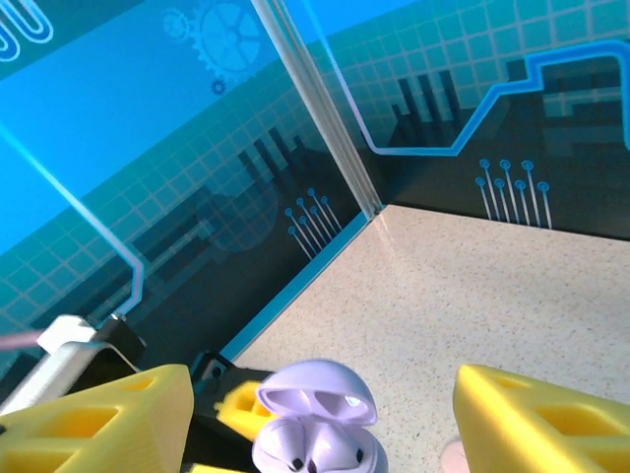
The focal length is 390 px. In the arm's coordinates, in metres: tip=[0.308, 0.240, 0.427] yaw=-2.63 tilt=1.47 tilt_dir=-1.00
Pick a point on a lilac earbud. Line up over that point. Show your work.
Lilac earbud: pixel (281, 439)
Where the gripper would land: below the picture
Error right in the picture ≈ -0.034 m
Error up in the picture ≈ 0.015 m
Picture right, in the arm's axes = (cos(yaw), sin(yaw)) = (cos(-2.63), sin(-2.63)) = (-0.872, -0.490)
Picture up, in the arm's axes = (-sin(yaw), cos(yaw)) = (0.490, -0.872)
Move = error right × picture right + error up × picture up = -0.034 × (-0.872, -0.490) + 0.015 × (0.490, -0.872) = (0.037, 0.004) m
Goal = tip + move = (0.308, 0.240) + (0.037, 0.004) = (0.345, 0.244) m
Length of the move = √(0.037² + 0.004²) = 0.037 m
Lined up before moving (within 0.02 m)? 0.037 ≥ 0.02, so no
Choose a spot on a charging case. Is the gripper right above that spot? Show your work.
Charging case: pixel (316, 393)
Where the gripper would land: below the picture
Error right in the picture ≈ -0.020 m
Error up in the picture ≈ 0.027 m
Picture right, in the arm's axes = (cos(yaw), sin(yaw)) = (cos(-2.63), sin(-2.63)) = (-0.872, -0.490)
Picture up, in the arm's axes = (-sin(yaw), cos(yaw)) = (0.490, -0.872)
Move = error right × picture right + error up × picture up = -0.020 × (-0.872, -0.490) + 0.027 × (0.490, -0.872) = (0.031, -0.014) m
Goal = tip + move = (0.308, 0.240) + (0.031, -0.014) = (0.339, 0.226) m
Length of the move = √(0.031² + (-0.014)²) = 0.034 m
Lined up (within 0.02 m)? 0.034 ≥ 0.02, so no
